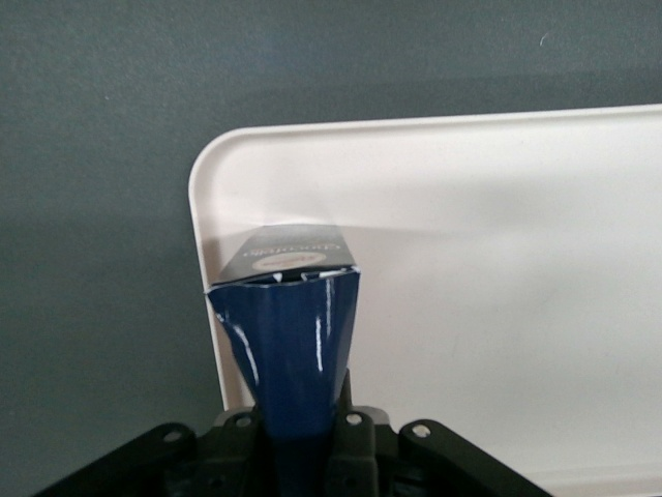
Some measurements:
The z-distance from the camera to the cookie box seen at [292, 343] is 0.106 meters.
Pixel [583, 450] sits 0.277 meters from the camera.
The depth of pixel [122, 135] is 0.209 meters.
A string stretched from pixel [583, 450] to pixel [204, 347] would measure 0.267 meters.
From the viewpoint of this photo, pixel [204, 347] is 0.245 meters away.
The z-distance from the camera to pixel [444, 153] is 0.216 meters.
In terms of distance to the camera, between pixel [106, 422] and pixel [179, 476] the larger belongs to pixel [106, 422].
